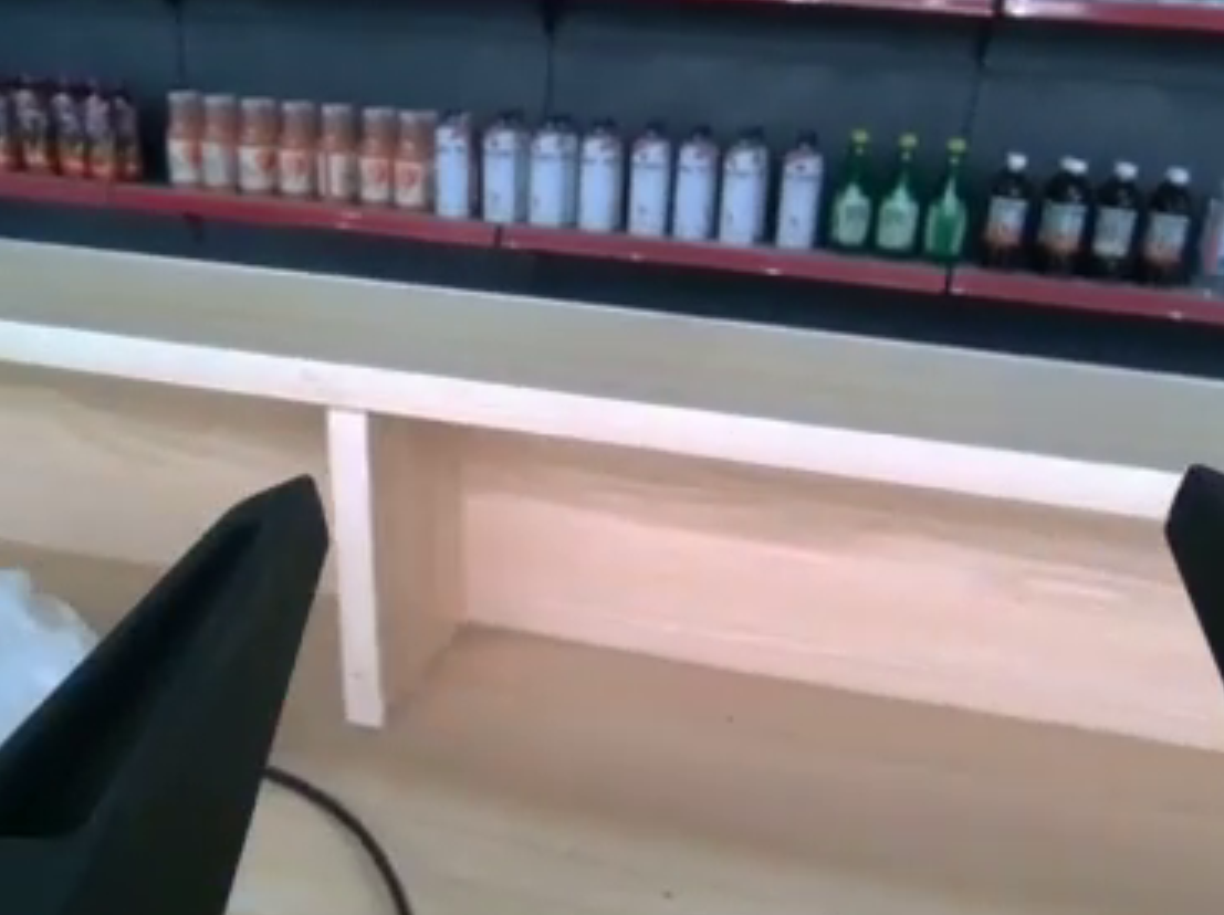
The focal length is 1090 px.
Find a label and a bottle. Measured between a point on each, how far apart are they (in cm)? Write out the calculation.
Label: pixel (655, 154), depth ≈ 181.5 cm
Bottle: pixel (1119, 203), depth ≈ 168.1 cm
Difference in the image plane ≈ 73.2 cm
Depth difference = 181.5 − 168.1 = 13.4 cm
Straight-line distance = √(difference in the image plane² + depth difference²) = √(73.2² + 13.4²) = 74.4 cm
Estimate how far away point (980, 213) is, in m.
1.825
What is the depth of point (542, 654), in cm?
53.0
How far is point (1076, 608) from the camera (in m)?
0.484
